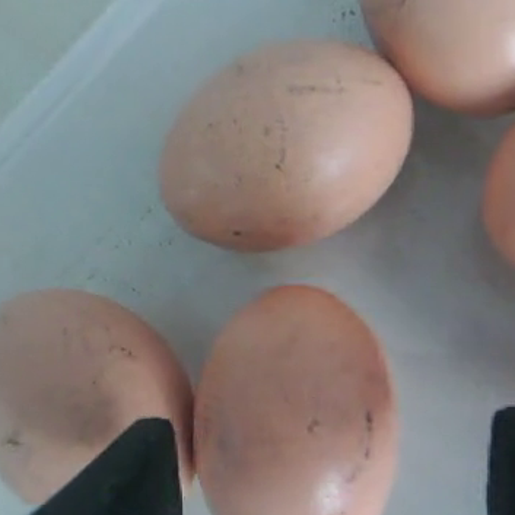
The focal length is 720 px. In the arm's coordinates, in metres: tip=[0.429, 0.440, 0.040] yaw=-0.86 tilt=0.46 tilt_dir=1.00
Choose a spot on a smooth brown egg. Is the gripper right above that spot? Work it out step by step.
Smooth brown egg: pixel (293, 137)
Where the gripper would land: (332, 468)
Gap right in the image ≈ -0.010 m
Gap up in the image ≈ 0.060 m
Image right, in the arm's axes = (cos(yaw), sin(yaw)) = (cos(-0.86), sin(-0.86)) = (0.652, -0.758)
Image up, in the arm's axes = (-sin(yaw), cos(yaw)) = (0.758, 0.652)
Move = gap right * image right + gap up * image up = -0.010 * (0.652, -0.758) + 0.060 * (0.758, 0.652) = (0.039, 0.047) m
Goal = tip + move = (0.429, 0.440) + (0.039, 0.047) = (0.468, 0.487) m
Distance to move = sqrt(0.039^2 + 0.047^2) = 0.061 m
Lined up (within 0.02 m)? 0.061 >= 0.02, so no
